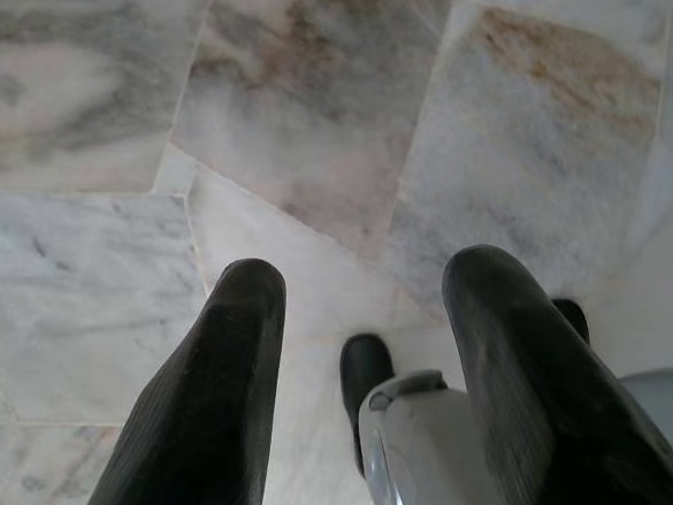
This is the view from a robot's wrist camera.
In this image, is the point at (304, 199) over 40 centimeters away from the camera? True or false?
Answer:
True.
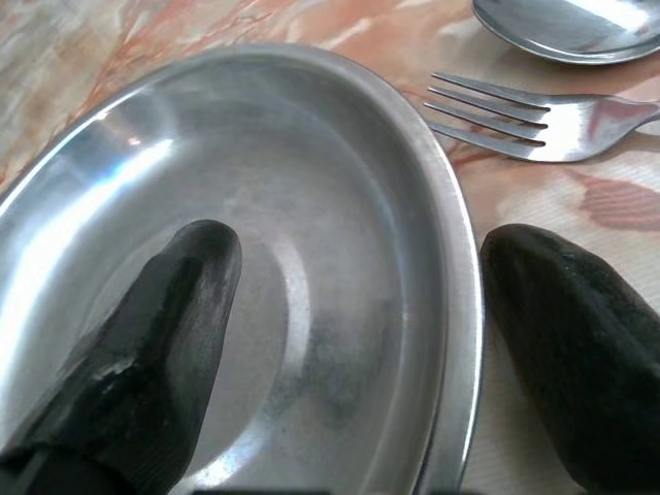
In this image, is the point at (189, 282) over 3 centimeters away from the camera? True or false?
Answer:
True.
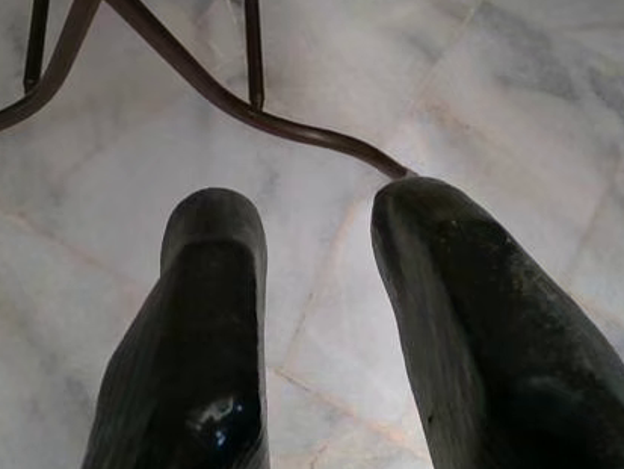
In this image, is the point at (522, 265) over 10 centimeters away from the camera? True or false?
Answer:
False.
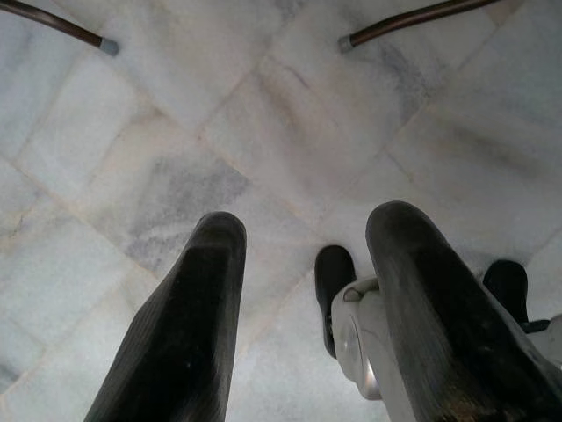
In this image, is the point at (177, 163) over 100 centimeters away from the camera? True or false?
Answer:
False.
